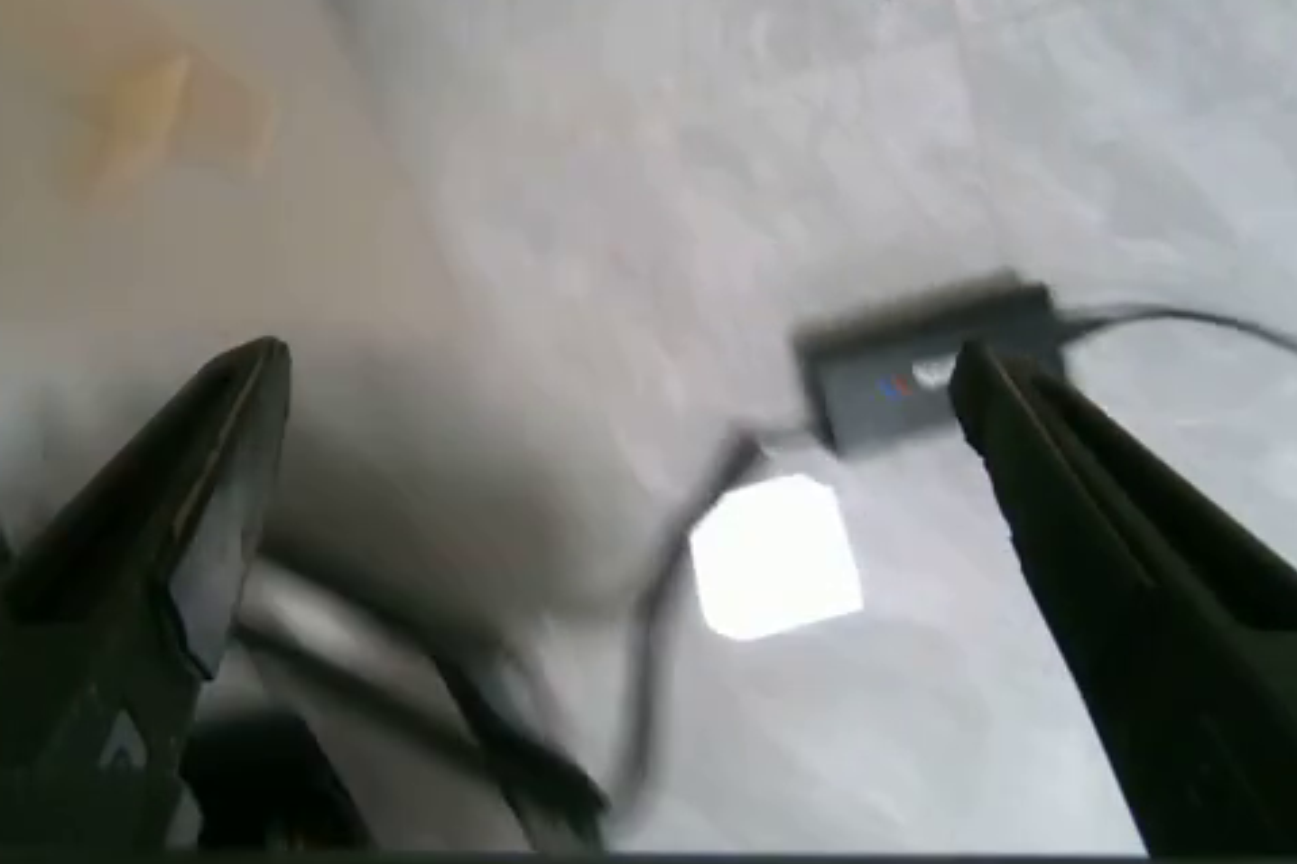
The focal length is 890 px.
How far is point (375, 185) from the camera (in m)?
0.765
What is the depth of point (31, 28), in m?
0.776
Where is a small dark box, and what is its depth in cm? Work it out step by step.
Position in the image: (881, 358)
Edges: (810, 398), (1059, 325)
Apparent size = √((1059 − 810)² + (398 − 325)²) = 259 px
True size ≈ 21.4 cm
Distance = focal length × true size ÷ apparent size = 890 × 21.4 ÷ 259 = 73.5 cm
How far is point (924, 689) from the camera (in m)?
0.761
